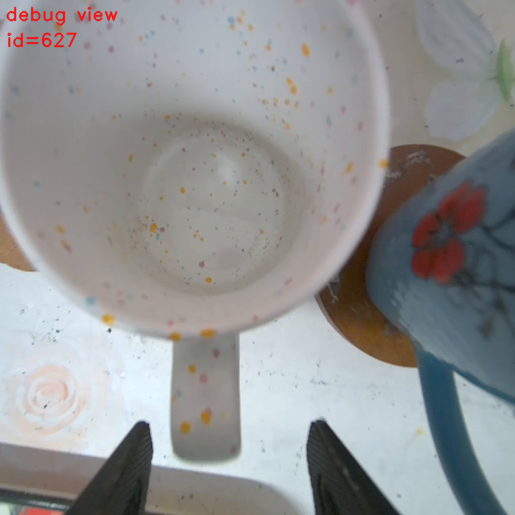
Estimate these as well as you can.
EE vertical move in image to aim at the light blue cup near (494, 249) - up
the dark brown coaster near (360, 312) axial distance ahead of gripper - 2.6 in
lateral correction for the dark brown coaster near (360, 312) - right
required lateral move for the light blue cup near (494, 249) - right
